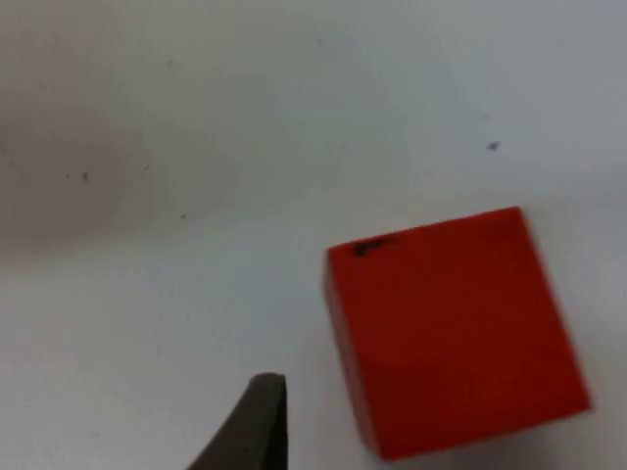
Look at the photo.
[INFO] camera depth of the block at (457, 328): 13.1 cm.
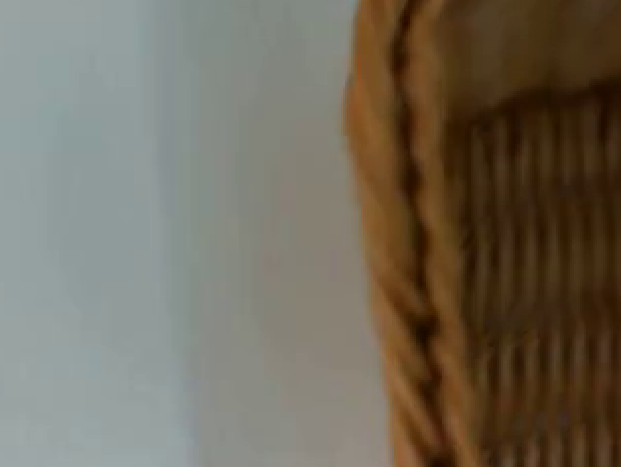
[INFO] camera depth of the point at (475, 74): 25.2 cm.
